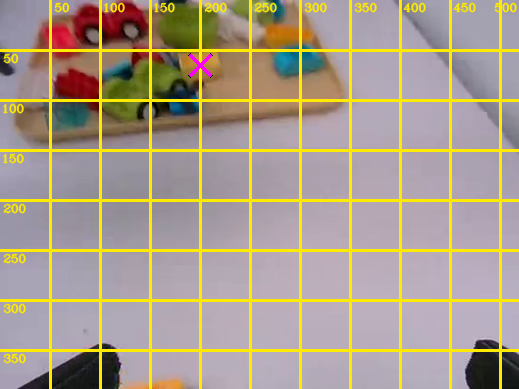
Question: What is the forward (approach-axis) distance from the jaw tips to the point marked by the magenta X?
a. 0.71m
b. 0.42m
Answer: b

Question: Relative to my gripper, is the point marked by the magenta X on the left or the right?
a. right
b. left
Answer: b

